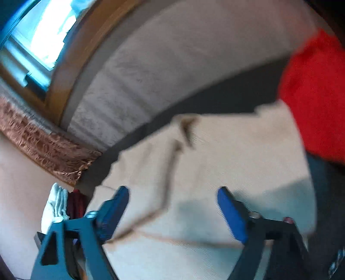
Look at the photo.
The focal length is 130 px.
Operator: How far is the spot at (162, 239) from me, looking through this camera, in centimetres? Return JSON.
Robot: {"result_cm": 14.5}
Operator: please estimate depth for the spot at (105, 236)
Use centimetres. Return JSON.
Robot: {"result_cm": 6.3}
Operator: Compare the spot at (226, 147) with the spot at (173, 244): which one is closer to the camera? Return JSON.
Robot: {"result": "spot at (173, 244)"}
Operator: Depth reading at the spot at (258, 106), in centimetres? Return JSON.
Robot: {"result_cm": 17.3}
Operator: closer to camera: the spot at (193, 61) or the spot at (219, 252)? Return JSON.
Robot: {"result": "spot at (219, 252)"}
